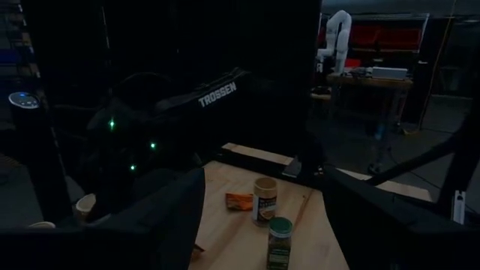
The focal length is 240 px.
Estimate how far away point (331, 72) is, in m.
2.461
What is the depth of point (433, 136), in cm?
333.3
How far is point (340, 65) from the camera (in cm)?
231.3
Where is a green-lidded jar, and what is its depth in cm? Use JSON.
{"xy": [280, 241], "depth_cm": 45.1}
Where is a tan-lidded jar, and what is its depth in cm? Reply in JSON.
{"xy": [265, 200], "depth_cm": 57.7}
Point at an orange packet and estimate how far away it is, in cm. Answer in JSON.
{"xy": [240, 200], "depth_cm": 69.0}
